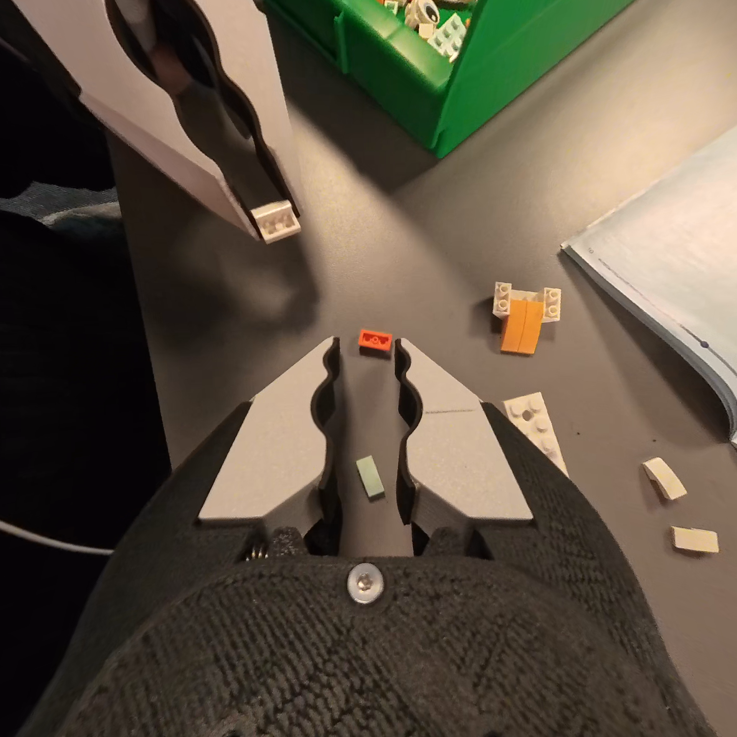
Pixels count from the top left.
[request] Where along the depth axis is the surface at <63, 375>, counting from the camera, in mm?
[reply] 166 millimeters
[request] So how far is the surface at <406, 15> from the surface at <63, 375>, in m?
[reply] 0.285 meters
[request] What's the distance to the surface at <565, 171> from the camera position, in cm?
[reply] 17.4 centimeters
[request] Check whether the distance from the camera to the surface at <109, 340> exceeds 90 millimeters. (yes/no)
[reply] Yes
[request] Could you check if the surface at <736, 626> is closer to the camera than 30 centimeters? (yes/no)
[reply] Yes
